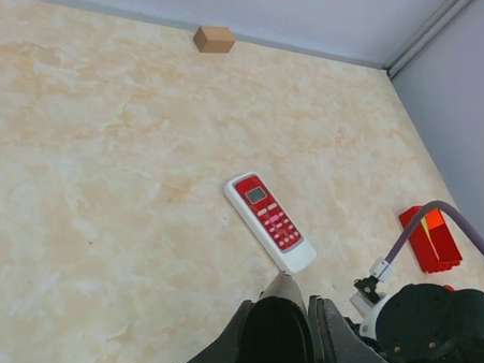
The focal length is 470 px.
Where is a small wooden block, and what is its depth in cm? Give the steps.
Location: (214, 39)
Endpoints: (193, 39), (234, 39)
Size in the image = 234 - 193 = 41 px
Actual size ≈ 5.6 cm
Depth = focal length * actual size / size in the image = 470 * 5.6 / 41 = 64.2 cm
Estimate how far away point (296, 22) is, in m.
0.750
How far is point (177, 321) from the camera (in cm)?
44.1
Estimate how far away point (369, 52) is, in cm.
90.4
